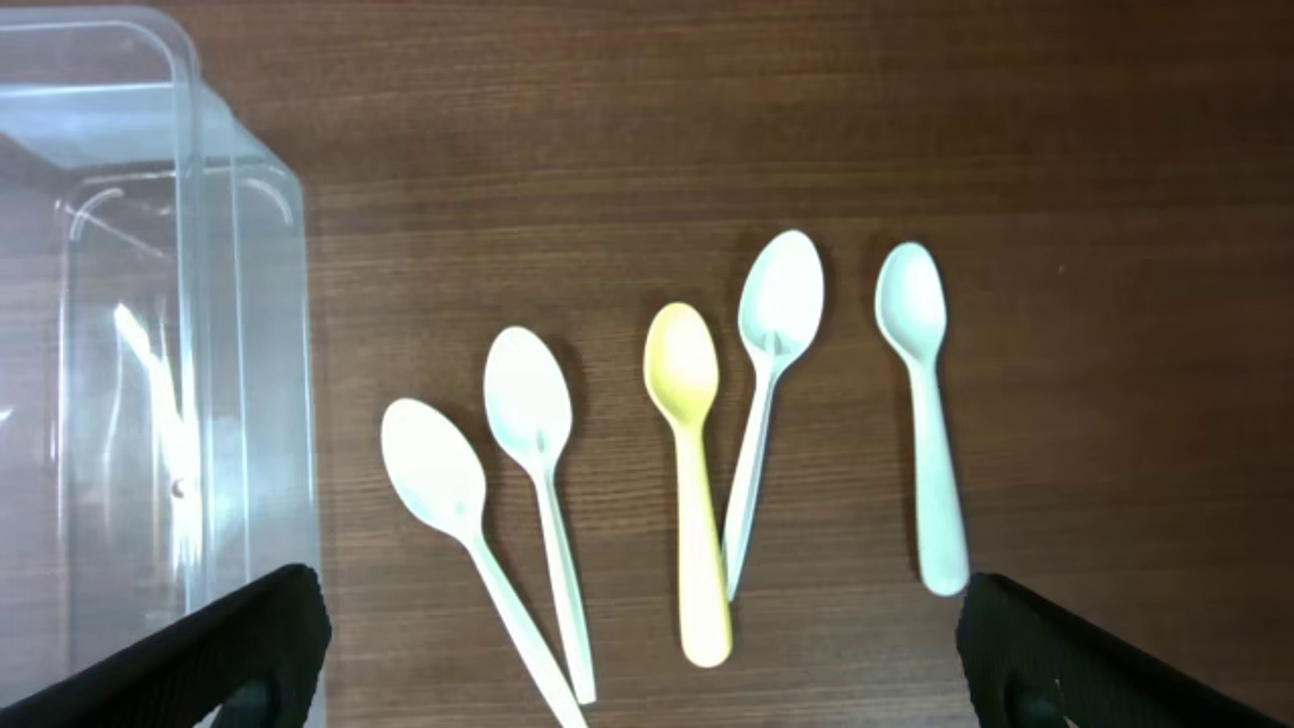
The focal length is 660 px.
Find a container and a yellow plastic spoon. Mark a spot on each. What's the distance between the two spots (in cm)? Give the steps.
Container: at (158, 508), depth ≈ 28.6 cm
Yellow plastic spoon: at (680, 362), depth ≈ 29.4 cm
Gap across the image ≈ 23.9 cm
Depth gap = 29.4 - 28.6 = 0.8 cm
Total distance = √(gap across the image² + depth gap²) = √(23.9² + 0.8²) = 23.9 cm
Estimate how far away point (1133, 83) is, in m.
0.328
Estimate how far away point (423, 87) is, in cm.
31.2
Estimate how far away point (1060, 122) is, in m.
0.324
